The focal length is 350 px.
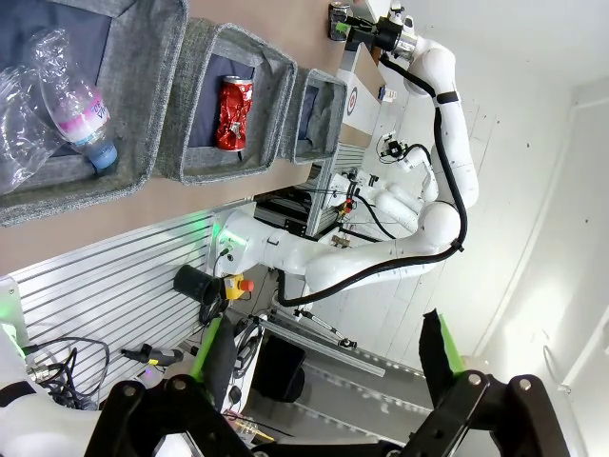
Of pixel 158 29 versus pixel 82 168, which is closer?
pixel 158 29

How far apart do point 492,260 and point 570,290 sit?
1227 millimetres

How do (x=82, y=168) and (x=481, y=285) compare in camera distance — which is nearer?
(x=82, y=168)

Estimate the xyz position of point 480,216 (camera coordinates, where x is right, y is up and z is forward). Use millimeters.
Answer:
(1817, 184, 3319)

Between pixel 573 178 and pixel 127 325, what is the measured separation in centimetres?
349.2

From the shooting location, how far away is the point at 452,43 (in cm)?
296.8

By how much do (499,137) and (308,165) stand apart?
2.858 meters

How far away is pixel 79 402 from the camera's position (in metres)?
0.584

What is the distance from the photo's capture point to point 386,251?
910 mm

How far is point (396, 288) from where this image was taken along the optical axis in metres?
3.824

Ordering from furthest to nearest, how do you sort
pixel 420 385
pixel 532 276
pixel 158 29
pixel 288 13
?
pixel 420 385
pixel 532 276
pixel 288 13
pixel 158 29

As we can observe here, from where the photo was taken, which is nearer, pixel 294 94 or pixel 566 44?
pixel 294 94

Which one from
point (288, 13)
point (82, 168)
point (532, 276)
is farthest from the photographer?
point (532, 276)

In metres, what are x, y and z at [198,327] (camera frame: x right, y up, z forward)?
(-0.360, -0.308, 1.080)

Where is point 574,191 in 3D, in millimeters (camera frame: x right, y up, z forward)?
(2429, 385, 2456)

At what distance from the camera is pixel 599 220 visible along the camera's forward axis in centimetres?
194.9

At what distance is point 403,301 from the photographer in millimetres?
3831

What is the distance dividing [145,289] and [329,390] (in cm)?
271.3

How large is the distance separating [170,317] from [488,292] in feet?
11.619

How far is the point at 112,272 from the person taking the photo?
0.630 m

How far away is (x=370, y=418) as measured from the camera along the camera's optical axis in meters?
2.865

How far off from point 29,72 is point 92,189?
0.467 feet

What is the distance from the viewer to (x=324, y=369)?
3.247 metres
